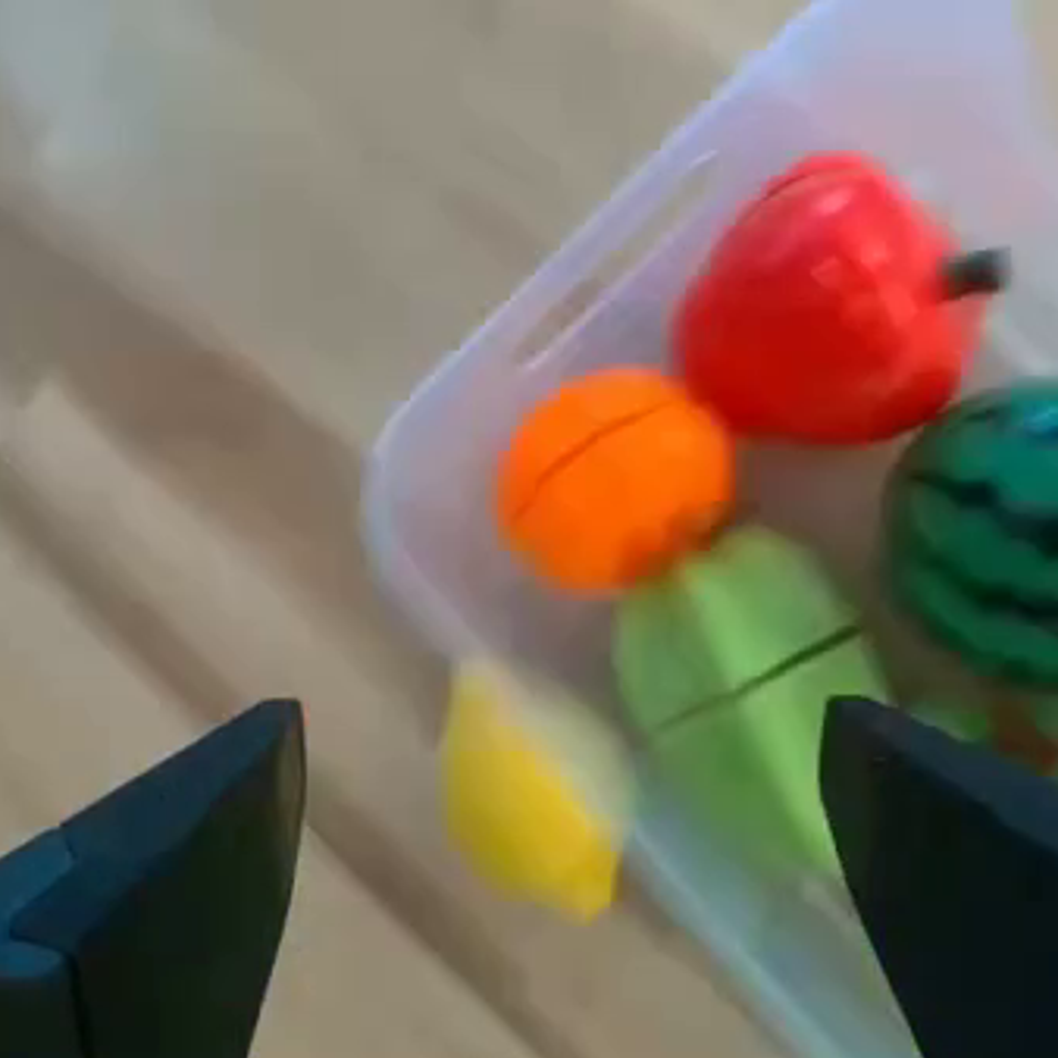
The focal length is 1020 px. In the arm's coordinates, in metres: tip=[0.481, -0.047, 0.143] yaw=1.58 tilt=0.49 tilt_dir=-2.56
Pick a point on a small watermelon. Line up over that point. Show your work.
Small watermelon: at (1056, 536)
Going straight down, the gripper lands at: (667, 674)
Offset right in the image ≈ 0.070 m
Offset up in the image ≈ 0.026 m
Image right, in the arm's axes = (cos(yaw), sin(yaw)) = (cos(1.58), sin(1.58)) = (-0.009, 1.000)
Image up, in the arm's axes = (-sin(yaw), cos(yaw)) = (-1.000, -0.009)
Move = offset right × image right + offset up × image up = 0.070 × (-0.009, 1.000) + 0.026 × (-1.000, -0.009) = (-0.027, 0.070) m
Target = tip + move = (0.481, -0.047) + (-0.027, 0.070) = (0.454, 0.023) m
Length of the move = √((-0.027)² + 0.070²) = 0.075 m
Lined up already (within 0.02 m)? 0.075 ≥ 0.02, so no
